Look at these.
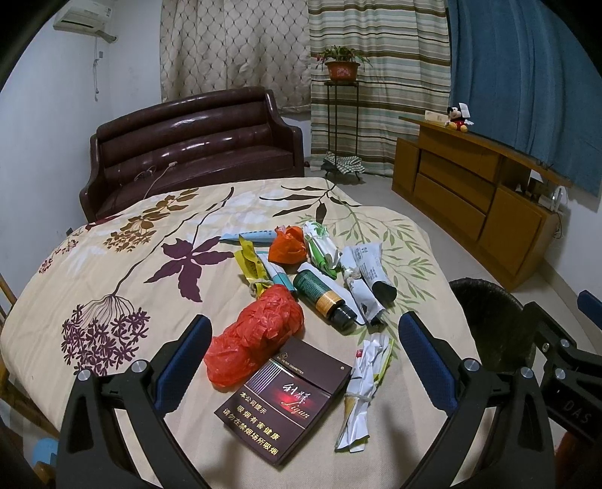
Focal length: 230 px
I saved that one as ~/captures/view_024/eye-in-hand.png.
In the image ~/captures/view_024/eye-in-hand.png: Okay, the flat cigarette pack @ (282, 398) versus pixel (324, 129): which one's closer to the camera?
The flat cigarette pack @ (282, 398)
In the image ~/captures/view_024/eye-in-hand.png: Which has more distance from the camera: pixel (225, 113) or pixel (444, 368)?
Pixel (225, 113)
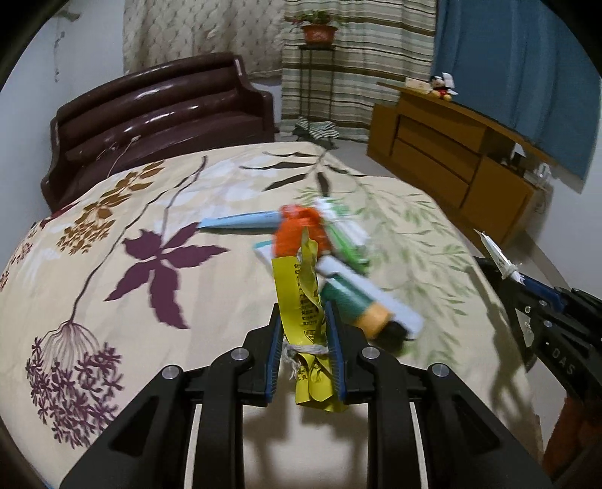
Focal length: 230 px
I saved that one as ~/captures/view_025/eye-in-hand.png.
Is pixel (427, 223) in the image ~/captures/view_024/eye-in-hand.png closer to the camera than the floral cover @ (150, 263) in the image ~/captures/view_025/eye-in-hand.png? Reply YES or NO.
NO
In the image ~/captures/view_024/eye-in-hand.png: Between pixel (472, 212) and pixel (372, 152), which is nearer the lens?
Pixel (472, 212)
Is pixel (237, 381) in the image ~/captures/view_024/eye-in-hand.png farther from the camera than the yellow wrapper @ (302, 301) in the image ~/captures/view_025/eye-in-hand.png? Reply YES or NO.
YES
